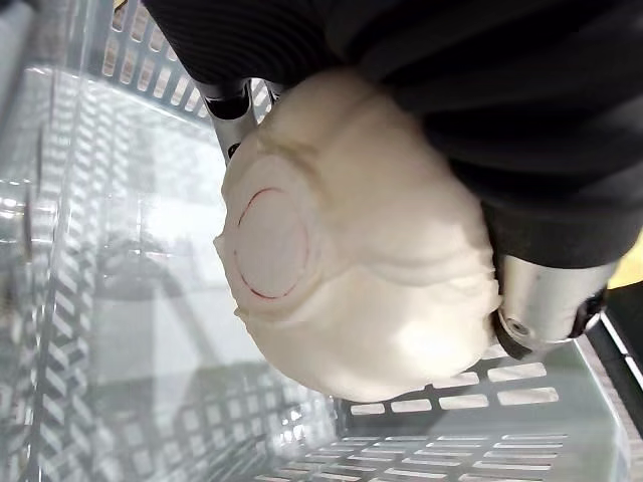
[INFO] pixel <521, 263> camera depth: 7.0 centimeters
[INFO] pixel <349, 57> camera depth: 6.1 centimeters
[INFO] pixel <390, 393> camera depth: 8.4 centimeters
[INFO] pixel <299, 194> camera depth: 7.6 centimeters
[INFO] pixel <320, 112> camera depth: 7.7 centimeters
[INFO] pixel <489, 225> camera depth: 7.1 centimeters
